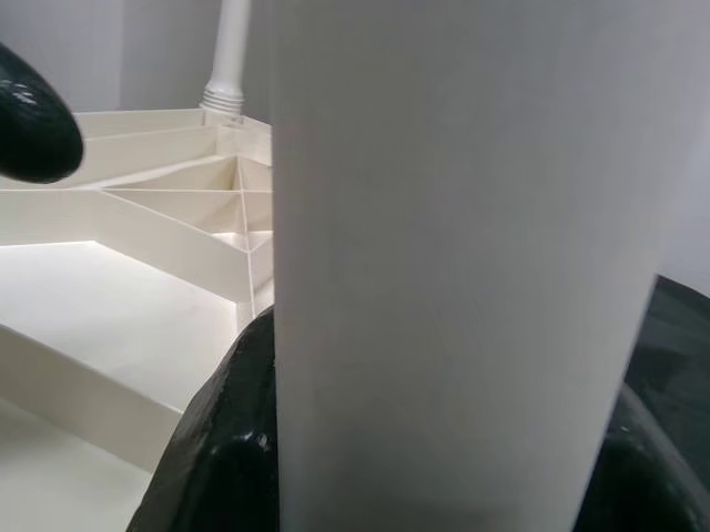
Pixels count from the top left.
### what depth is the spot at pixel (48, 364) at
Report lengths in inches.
~6.4 in

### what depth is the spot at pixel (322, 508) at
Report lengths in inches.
~2.3 in

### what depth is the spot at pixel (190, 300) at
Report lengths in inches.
~9.5 in

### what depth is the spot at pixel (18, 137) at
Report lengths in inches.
~2.9 in

